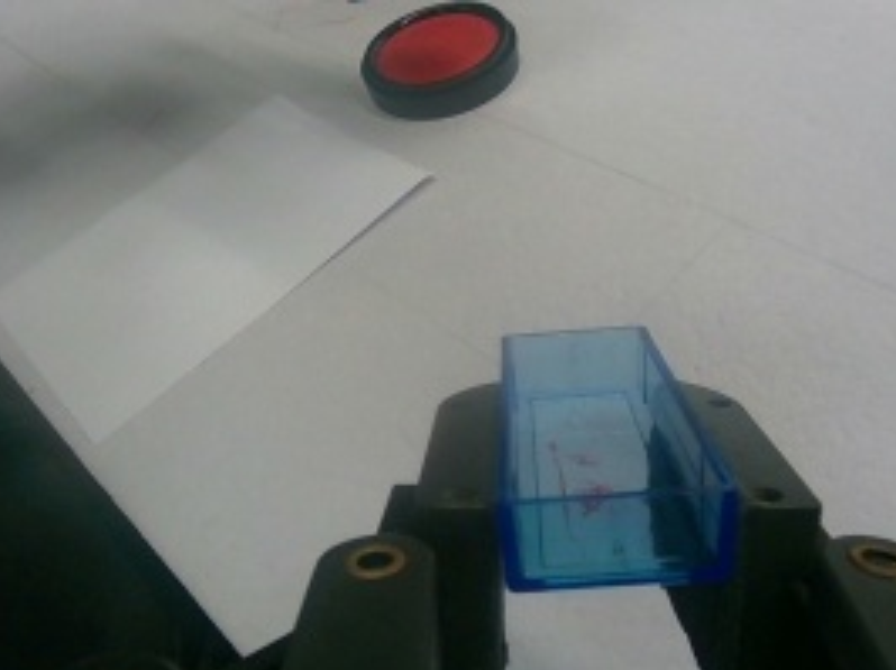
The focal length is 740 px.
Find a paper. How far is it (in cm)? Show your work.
Location: (153, 287)
Opposite edges: (42, 371), (352, 139)
Apparent span = √((352 − 42)² + (371 − 139)²) = 387 px
Physical span ≈ 14.9 cm
Distance = focal length × physical span ÷ apparent span = 740 × 14.9 ÷ 387 = 28.5 cm
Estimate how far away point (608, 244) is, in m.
0.249
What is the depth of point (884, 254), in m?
0.227
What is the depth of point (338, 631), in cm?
6.1
